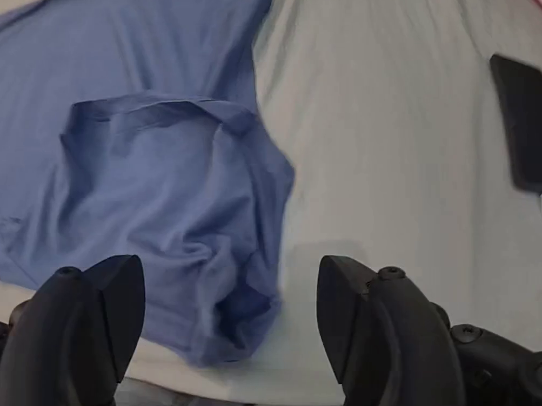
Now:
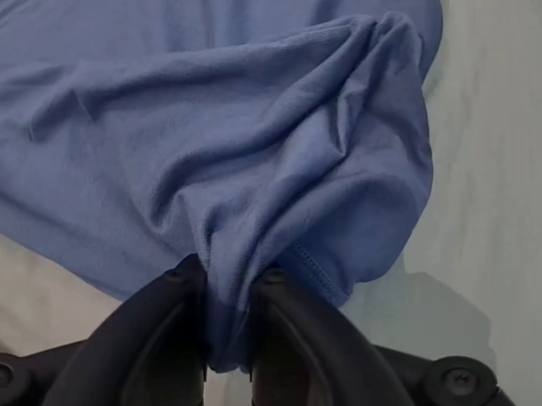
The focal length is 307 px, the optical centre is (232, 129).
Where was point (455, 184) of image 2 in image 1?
[290, 166]
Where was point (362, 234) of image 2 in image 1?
[212, 202]
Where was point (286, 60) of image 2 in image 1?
[162, 107]
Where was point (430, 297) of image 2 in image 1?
[282, 244]
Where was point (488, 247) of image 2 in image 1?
[325, 205]
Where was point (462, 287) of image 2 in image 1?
[308, 235]
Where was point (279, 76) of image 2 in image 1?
[160, 119]
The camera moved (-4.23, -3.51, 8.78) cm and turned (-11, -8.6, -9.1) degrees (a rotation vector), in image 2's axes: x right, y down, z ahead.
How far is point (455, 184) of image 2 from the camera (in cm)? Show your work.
Same point in image 1: (290, 166)
Lens distortion: too large to triangulate
Depth by eye ≈ 13.3 cm
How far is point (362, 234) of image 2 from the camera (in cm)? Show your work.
Same point in image 1: (212, 202)
Lens distortion: too large to triangulate
Depth by eye ≈ 11.8 cm
